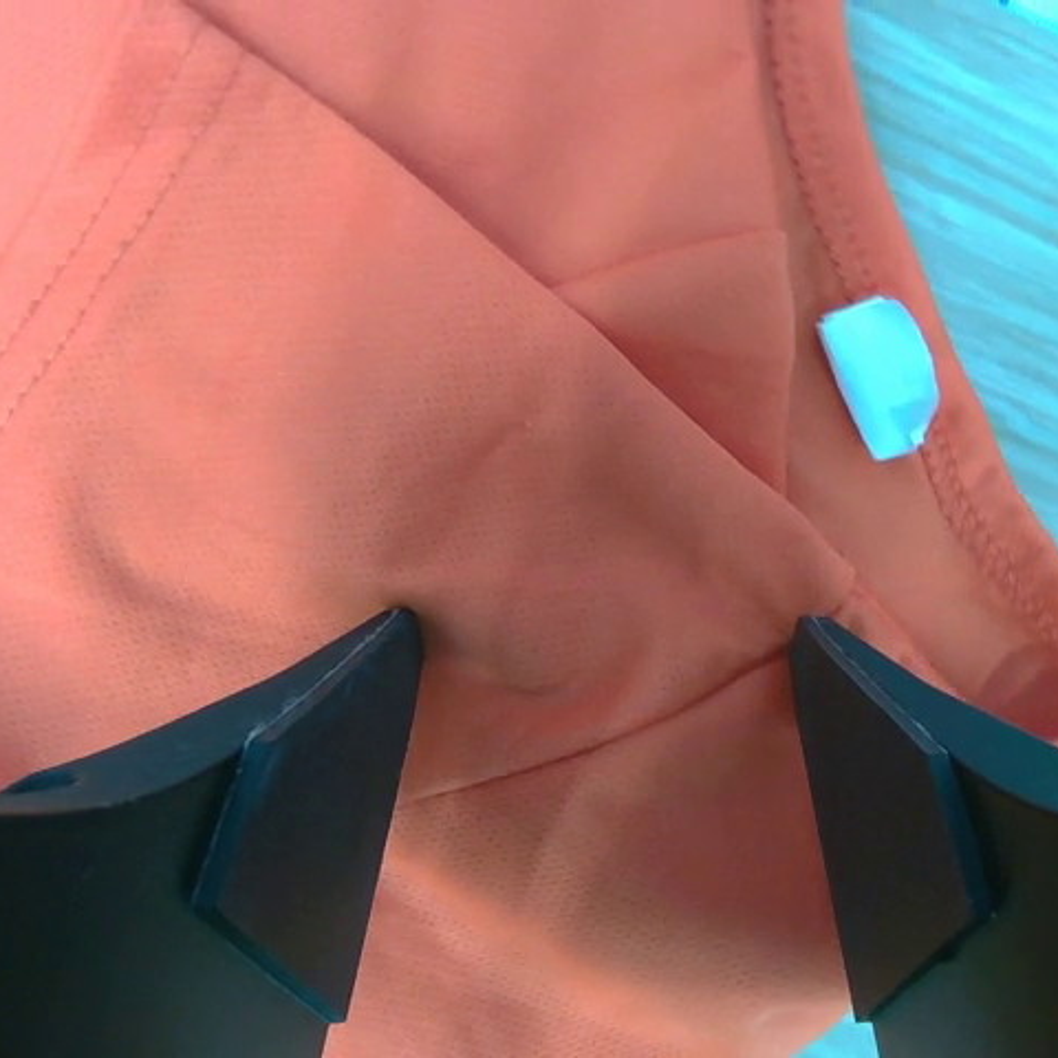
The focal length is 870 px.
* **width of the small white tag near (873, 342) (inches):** 0.6
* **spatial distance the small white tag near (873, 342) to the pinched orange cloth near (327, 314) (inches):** 3.5
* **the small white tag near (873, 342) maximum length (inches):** 1.0
